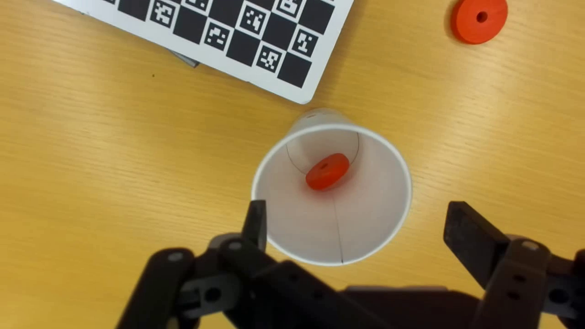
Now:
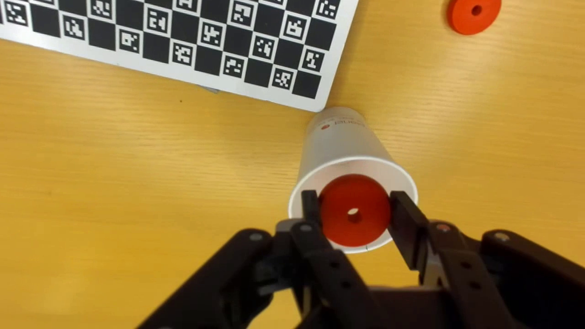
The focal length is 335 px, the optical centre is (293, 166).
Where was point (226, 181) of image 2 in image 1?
[188, 182]
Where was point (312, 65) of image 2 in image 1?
[304, 48]
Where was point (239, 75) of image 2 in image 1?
[222, 47]
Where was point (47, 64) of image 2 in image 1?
[12, 10]
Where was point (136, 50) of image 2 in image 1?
[112, 0]
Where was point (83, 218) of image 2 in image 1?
[10, 205]
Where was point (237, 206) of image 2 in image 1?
[196, 216]
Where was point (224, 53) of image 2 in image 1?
[208, 19]
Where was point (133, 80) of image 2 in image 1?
[104, 43]
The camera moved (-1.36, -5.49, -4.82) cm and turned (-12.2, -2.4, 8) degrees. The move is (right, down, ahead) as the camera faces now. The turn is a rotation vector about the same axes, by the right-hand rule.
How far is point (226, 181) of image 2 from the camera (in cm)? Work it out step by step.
In image 1: (188, 182)
Lens distortion: small
Corrected for the turn = (188, 182) rotated by (12.2, 2.4, -8) degrees = (201, 124)
Disparity in y = 124 - 181 = -57 px
Pixels from centre = 124 - 166 = -42 px
Depth = (focal length * move down - pixels from centre * move ahead) / disparity = (335 * (-5.49) - (-42) * (-4.82)) / (-57) = (-1839.15 - 202.44) / (-57) = -2041.59 / (-57) = 35.8 cm
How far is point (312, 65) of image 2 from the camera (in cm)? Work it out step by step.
In image 1: (304, 48)
Lens distortion: small
Corrected for the turn = (304, 48) rotated by (12.2, 2.4, -8) degrees = (296, -42)
Disparity in y = -42 - 65 = -107 px
Pixels from centre = -42 - 166 = -208 px
Depth = (focal length * move down - pixels from centre * move ahead) / disparity = (335 * (-5.49) - (-208) * (-4.82)) / (-107) = (-1839.15 - 1002.56) / (-107) = -2841.71 / (-107) = 26.6 cm
